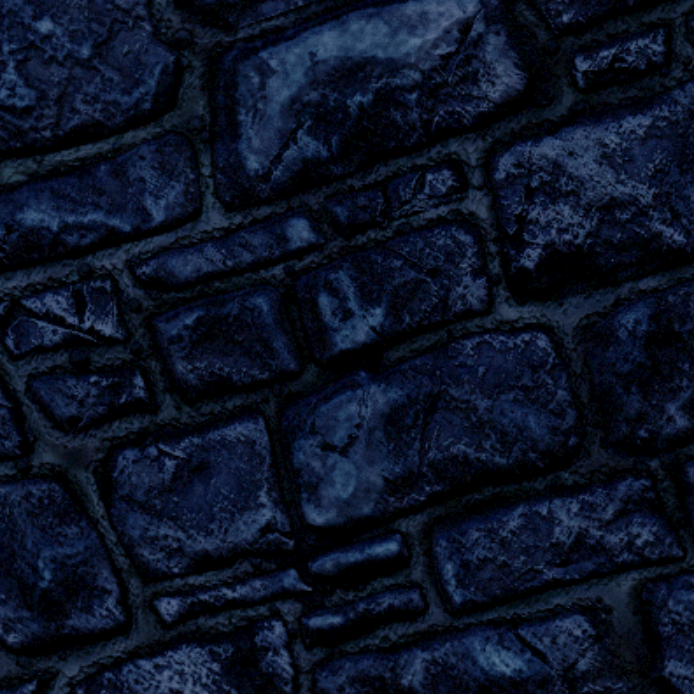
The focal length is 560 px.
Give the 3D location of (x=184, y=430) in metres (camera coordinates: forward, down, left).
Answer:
(2.32, 0.35, 0.63)

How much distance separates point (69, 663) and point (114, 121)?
220cm

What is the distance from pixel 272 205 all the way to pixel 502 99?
3.00 feet

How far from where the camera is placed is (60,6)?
2449 mm

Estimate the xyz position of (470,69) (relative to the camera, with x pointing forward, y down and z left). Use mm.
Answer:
(2120, -966, -456)

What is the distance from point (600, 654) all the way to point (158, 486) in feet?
6.22

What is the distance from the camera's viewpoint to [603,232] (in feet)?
6.56

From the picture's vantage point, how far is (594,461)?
1.97 m

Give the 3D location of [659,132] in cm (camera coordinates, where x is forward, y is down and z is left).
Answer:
(197, -75, -111)

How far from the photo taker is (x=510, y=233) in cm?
207

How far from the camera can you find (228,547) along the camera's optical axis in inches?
89.6

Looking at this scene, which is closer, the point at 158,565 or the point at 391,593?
the point at 391,593

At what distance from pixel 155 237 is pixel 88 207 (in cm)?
28

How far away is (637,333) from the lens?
6.43ft

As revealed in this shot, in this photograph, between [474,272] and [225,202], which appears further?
[225,202]

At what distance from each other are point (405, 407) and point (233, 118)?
4.05 ft

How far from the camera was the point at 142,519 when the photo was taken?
92.6 inches

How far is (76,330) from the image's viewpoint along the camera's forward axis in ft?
7.95

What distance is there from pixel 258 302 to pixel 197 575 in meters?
1.14

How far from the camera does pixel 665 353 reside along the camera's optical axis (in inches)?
76.1

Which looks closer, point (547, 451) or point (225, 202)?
point (547, 451)
